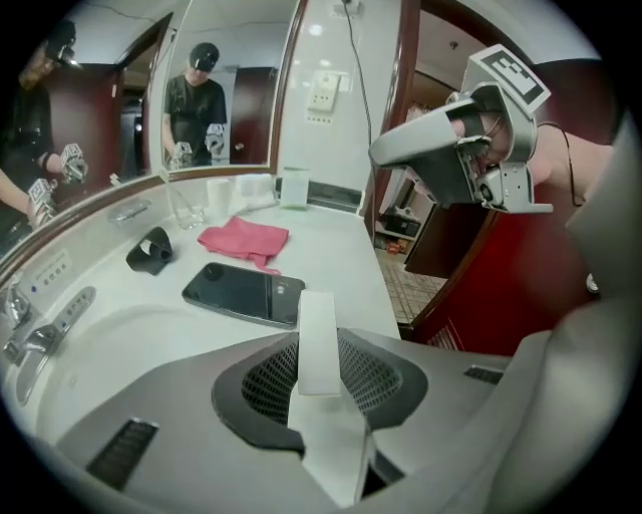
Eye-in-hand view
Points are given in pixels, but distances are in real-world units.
- Say how far the point at (185, 176) is from the point at (323, 205). A rough figure will do.
- Approximately 49 centimetres
- Which is nearest the camera out of the point at (432, 207) and the point at (357, 131)?
- The point at (357, 131)
- 20 centimetres: is the point at (264, 178) farther than that from the camera?
- Yes
- How distant is the point at (437, 239) from the point at (432, 207)? A rough figure will do.
- Approximately 38 centimetres
- How far does the camera sit from the point at (323, 205)? A rough figure will do.
- Approximately 59 centimetres
- Tell me how far into the scene the point at (375, 276) sits, measured from the camera. A rough figure will do.
- Approximately 29 centimetres
- Can you tell me which is farther away, the point at (437, 239) or the point at (185, 176)?
- The point at (437, 239)
